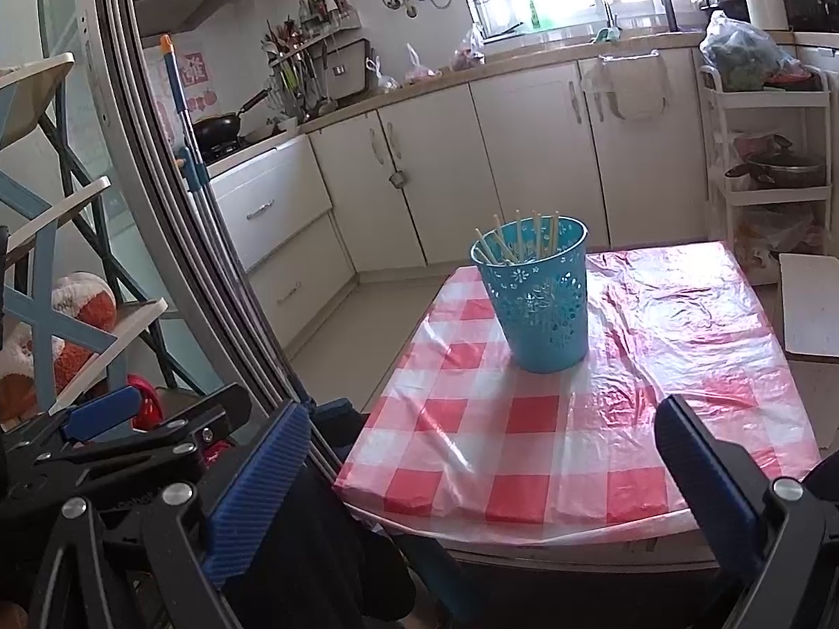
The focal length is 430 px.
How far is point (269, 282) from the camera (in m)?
1.393
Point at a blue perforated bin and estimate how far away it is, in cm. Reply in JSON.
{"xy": [539, 296], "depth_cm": 45.2}
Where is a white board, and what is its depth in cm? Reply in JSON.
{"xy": [818, 312], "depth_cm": 64.6}
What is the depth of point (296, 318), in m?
1.523
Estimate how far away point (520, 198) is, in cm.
148.9
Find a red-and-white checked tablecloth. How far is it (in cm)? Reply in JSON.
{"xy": [539, 436], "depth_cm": 42.5}
